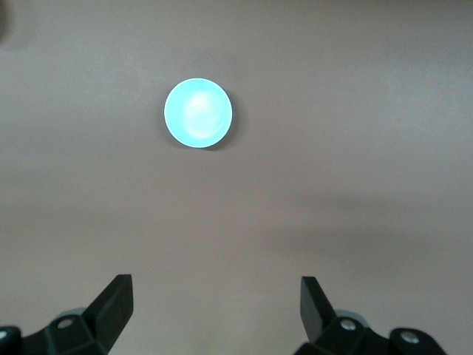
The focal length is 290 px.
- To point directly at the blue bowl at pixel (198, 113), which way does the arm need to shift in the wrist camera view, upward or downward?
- Up.
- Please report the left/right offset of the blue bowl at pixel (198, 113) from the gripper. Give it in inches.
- Left: 2.4 inches.
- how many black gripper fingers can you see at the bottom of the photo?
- two
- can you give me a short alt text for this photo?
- round cyan object on a plain grey surface
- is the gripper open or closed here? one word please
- open
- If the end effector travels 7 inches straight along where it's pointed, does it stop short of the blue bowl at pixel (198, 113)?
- Yep.
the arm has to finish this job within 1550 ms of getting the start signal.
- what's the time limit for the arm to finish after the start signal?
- the arm has to finish within 1550 ms.
